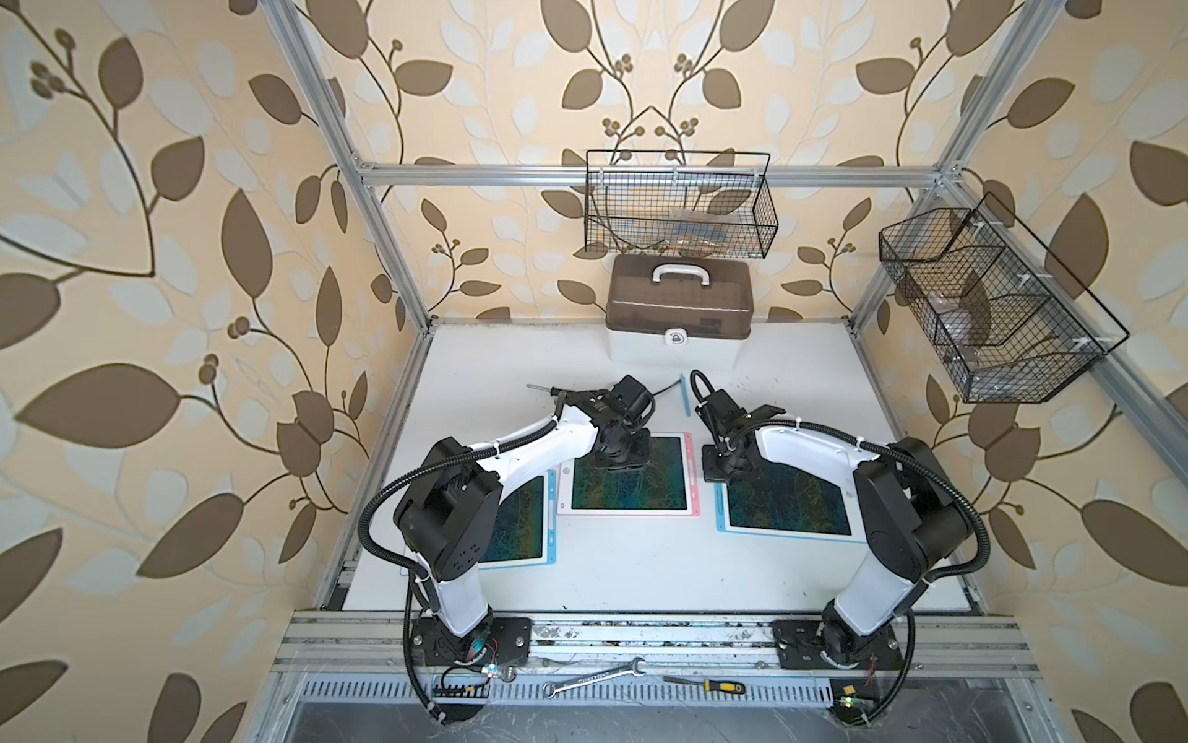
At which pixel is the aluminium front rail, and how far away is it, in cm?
(937, 643), 77.4 cm
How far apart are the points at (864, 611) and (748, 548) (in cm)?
27.5
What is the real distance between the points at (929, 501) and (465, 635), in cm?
61.4
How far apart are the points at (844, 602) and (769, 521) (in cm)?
25.3
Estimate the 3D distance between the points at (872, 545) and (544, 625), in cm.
54.9
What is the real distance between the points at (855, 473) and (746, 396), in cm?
59.0
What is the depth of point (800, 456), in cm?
60.1
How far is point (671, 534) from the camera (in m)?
0.892
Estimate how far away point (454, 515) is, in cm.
47.0
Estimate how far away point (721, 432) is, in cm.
74.8
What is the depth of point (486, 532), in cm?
48.7
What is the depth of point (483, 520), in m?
0.473
